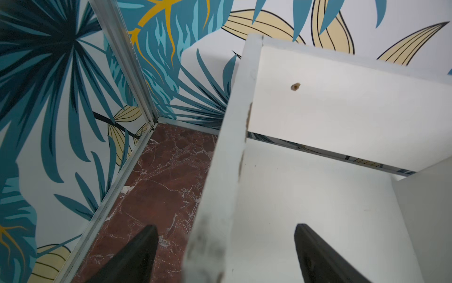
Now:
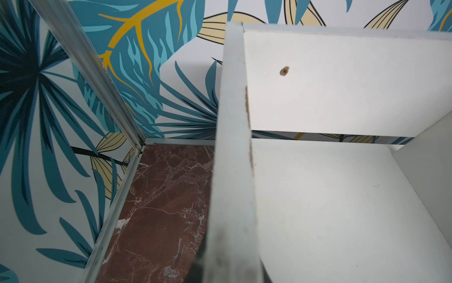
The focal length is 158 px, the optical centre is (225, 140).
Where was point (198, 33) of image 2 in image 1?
[223, 25]
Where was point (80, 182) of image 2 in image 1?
[96, 145]
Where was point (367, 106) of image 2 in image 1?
[365, 127]
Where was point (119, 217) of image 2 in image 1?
[125, 183]
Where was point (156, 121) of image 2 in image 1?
[171, 102]
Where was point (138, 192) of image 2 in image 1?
[145, 165]
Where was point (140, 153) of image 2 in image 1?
[152, 129]
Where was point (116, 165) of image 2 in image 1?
[129, 137]
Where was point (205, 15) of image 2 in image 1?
[232, 8]
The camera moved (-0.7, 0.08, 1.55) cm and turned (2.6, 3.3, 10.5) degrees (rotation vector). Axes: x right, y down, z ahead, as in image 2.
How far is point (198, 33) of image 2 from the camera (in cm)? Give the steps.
In image 1: (223, 25)
Lens distortion: small, but non-square pixels can throw off triangulation
Estimated depth ≈ 29.8 cm
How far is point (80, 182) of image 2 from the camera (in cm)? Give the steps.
In image 1: (96, 145)
Lens distortion: small
Without the rotation = (96, 145) rotated by (-2.6, -3.3, -10.5) degrees = (83, 178)
Disparity in y = 178 - 182 = -4 px, too small to triangulate
Estimated depth ≈ 33.4 cm
